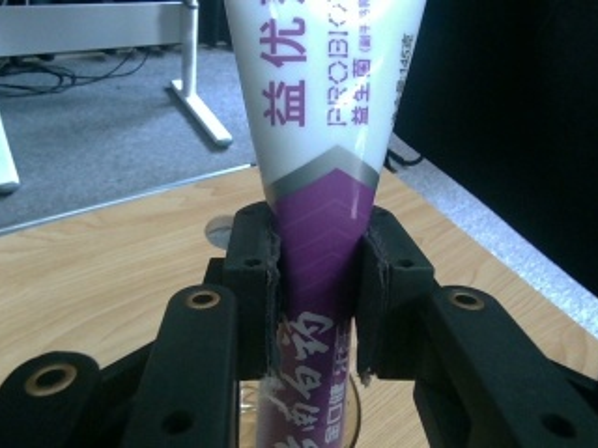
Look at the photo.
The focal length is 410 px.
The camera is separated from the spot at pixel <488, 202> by 127.2cm.
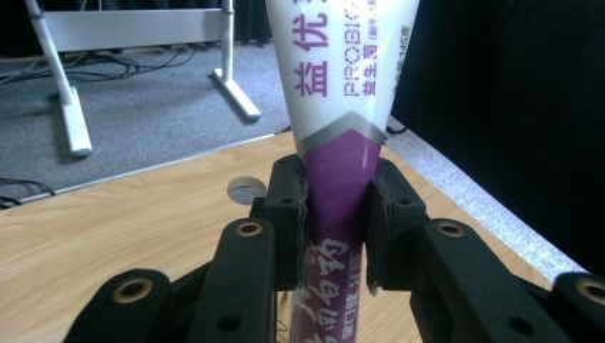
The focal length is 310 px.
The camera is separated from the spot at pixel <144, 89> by 154.9cm.
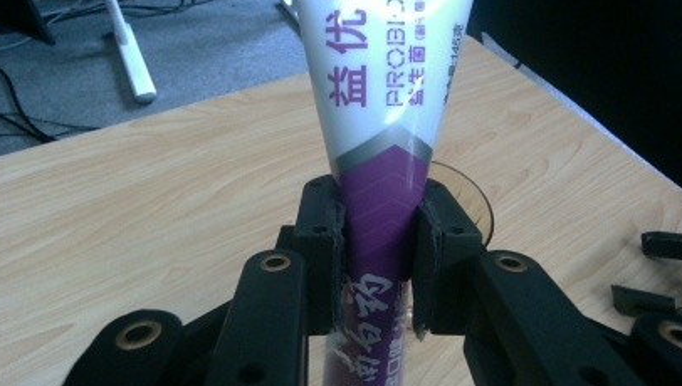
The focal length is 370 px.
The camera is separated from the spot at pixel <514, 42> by 128.7cm.
